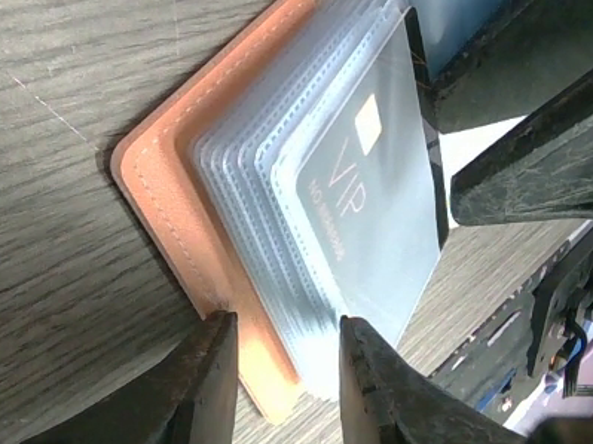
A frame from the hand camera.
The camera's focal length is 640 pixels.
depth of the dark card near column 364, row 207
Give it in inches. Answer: 5.7in
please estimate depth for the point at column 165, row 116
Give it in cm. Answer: 11.6cm
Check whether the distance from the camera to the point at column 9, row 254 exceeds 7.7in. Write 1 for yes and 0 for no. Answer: 0
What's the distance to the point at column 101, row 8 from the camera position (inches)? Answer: 4.1in
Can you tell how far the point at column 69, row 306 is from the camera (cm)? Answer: 11.7cm
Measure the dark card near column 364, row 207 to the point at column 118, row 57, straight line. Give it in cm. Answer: 6.3cm
